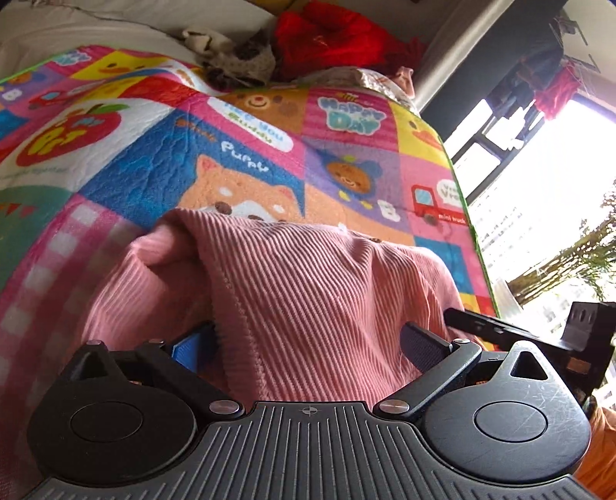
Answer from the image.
**I need to know which is nearer the camera, the point at x=246, y=25 or the grey-brown crumpled cloth at x=235, y=57. (Use "not visible" if it's out of view.)**
The grey-brown crumpled cloth at x=235, y=57 is closest.

**From the point at x=499, y=265, how far is the point at x=522, y=207? Round it.**
The distance is about 61 cm.

